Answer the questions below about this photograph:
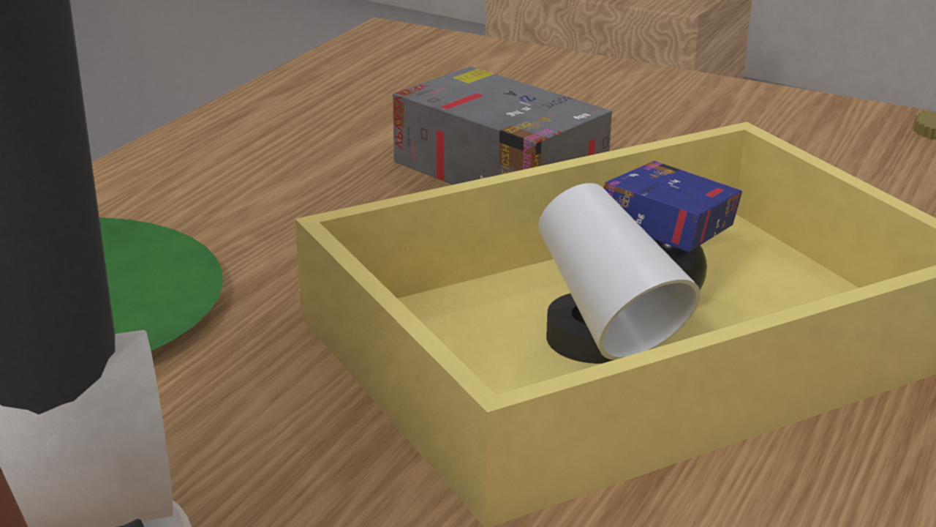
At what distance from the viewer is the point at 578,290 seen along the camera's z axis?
839mm

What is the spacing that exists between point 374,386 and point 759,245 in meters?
0.353

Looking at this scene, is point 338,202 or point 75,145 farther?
point 338,202

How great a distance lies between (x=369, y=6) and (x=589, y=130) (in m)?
2.947

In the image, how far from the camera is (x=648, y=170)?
0.946 meters

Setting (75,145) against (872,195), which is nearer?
(75,145)

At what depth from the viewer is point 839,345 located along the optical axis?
81.0 cm

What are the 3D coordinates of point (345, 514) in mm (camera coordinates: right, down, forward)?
(-67, 137, 737)

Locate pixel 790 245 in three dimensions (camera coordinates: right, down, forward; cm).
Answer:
(24.5, -1.4, 102.6)

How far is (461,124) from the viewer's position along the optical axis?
3.597ft

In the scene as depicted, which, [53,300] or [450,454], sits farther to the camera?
[450,454]

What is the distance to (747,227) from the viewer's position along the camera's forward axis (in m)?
1.055

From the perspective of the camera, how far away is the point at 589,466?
747mm

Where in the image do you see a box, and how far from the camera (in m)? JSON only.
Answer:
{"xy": [675, 204], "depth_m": 0.884}

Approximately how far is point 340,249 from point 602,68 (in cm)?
61.3

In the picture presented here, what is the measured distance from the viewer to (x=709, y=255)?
3.321 feet

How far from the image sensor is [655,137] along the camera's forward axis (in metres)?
1.228

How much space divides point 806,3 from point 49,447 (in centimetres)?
294.8
